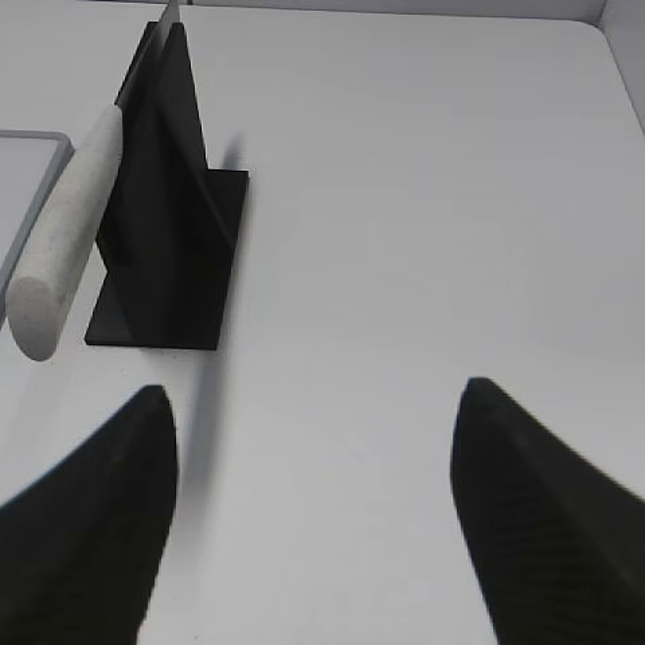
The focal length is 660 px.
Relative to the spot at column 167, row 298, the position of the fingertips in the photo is lower.
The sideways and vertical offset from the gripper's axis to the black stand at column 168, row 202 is 7.8 centimetres left and 3.0 centimetres down.
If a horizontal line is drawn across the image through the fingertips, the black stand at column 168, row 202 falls above it.
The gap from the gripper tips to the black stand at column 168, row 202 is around 27.0 centimetres.
